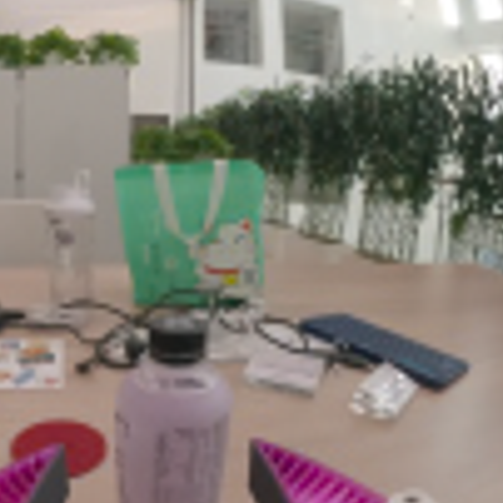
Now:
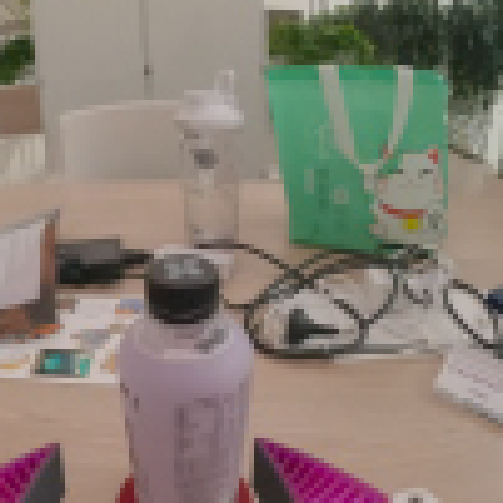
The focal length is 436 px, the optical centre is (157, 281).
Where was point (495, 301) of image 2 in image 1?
[307, 326]
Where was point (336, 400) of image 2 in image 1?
hidden
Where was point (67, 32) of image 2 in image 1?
out of view
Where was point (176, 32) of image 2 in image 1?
[48, 138]
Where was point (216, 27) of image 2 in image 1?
[85, 133]
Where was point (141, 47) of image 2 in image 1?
[15, 151]
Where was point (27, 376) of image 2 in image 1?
out of view
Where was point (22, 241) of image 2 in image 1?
out of view
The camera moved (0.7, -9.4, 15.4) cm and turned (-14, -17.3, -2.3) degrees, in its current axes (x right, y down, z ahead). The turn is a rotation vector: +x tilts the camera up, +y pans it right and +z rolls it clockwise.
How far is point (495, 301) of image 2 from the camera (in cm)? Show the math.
Match in image 1: (307, 326)
Lens distortion: too large to triangulate
Depth ~ 42.2 cm
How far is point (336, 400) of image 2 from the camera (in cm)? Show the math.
Match in image 1: hidden, so can't triangulate
Depth ~ 33.2 cm
